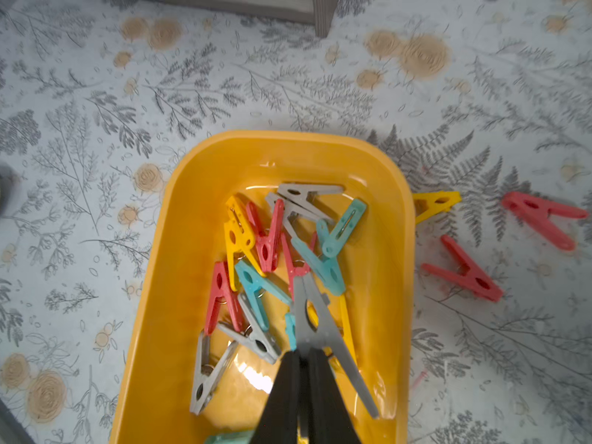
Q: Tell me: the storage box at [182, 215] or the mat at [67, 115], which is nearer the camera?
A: storage box
